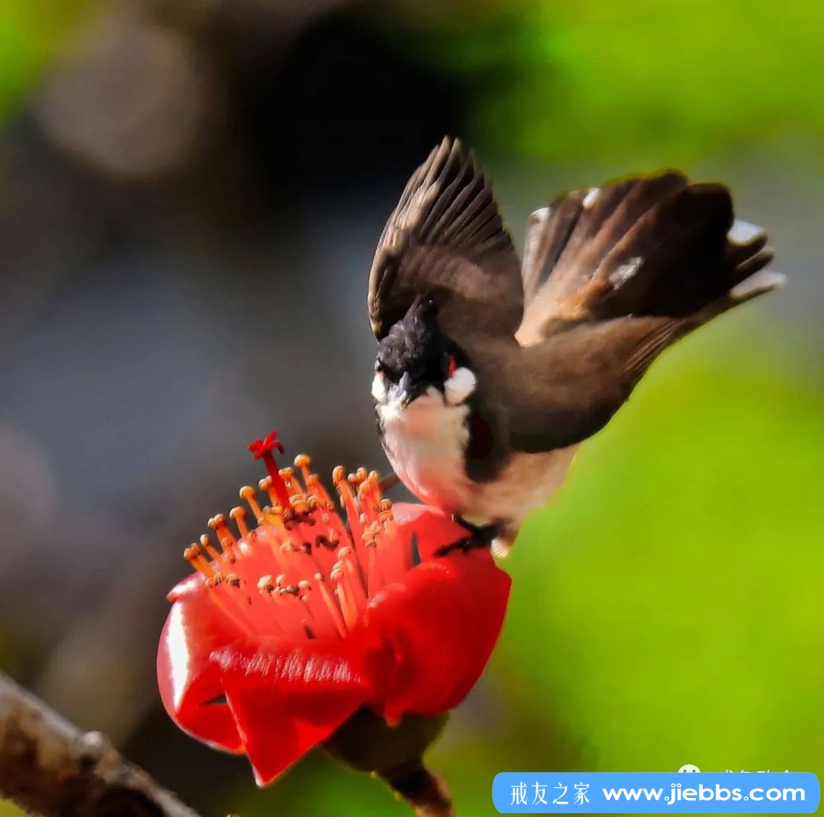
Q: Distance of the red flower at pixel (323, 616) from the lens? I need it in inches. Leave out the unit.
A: 15.1
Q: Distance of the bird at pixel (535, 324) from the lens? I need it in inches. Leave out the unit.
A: 16.9
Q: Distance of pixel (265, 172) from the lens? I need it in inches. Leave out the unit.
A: 17.9
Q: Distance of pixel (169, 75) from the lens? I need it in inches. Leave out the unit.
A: 18.1
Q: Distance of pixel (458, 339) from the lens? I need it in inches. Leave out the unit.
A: 15.9
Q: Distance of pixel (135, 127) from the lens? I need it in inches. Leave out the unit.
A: 18.1
